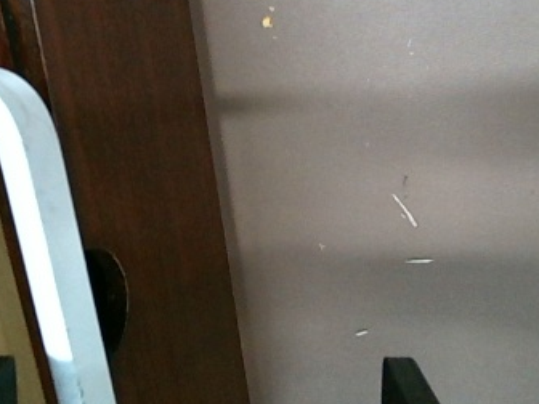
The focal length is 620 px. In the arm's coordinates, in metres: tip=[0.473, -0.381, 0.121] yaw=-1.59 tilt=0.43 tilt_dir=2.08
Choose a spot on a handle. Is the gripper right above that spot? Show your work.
Handle: pixel (42, 242)
Where the gripper would land: (323, 193)
Gap right in the picture ≈ -0.023 m
Gap up in the picture ≈ 0.048 m (measured parallel to the ground, though from here the point appears below the landing spot)
Picture right, in the arm's axes = (cos(yaw), sin(yaw)) = (cos(-1.59), sin(-1.59)) = (-0.019, -1.000)
Picture up, in the arm's axes = (-sin(yaw), cos(yaw)) = (1.000, -0.019)
Move = gap right · picture right + gap up · picture up = -0.023 · (-0.019, -1.000) + 0.048 · (1.000, -0.019) = (0.048, 0.022) m
New position = tip + move = (0.473, -0.381) + (0.048, 0.022) = (0.521, -0.359) m
Length of the move = √(0.048² + 0.022²) = 0.053 m
Lined up (within 0.02 m)? 0.053 ≥ 0.02, so no
